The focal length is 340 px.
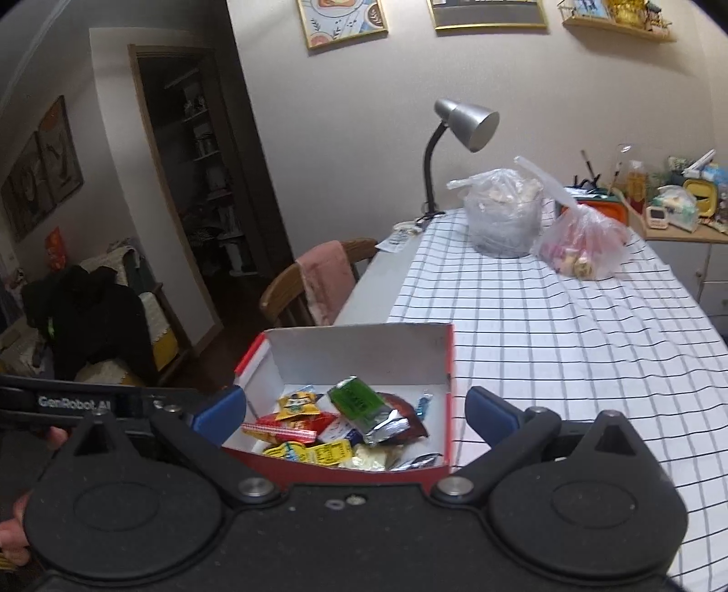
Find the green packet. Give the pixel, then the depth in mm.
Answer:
(359,403), 384 mm

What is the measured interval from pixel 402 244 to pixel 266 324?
1.522 metres

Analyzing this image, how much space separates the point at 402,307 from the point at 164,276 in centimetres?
175.6

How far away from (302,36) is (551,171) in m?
0.999

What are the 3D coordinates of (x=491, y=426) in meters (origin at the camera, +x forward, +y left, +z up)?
(0.105, -0.045, -0.040)

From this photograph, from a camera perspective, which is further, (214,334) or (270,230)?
(270,230)

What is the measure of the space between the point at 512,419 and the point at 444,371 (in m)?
0.373

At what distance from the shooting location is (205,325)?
2.194m

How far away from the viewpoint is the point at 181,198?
9.694ft

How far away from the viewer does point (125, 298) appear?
1.476 m

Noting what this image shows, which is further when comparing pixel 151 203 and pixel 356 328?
pixel 151 203

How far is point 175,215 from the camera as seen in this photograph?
6.314ft

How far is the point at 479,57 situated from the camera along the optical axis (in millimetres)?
818

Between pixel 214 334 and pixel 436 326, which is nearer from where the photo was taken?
pixel 436 326

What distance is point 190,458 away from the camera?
0.206ft

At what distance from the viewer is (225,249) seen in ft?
10.830

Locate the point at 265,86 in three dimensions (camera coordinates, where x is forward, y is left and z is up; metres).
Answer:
(1.059, 0.353, 0.856)

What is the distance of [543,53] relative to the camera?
0.734m
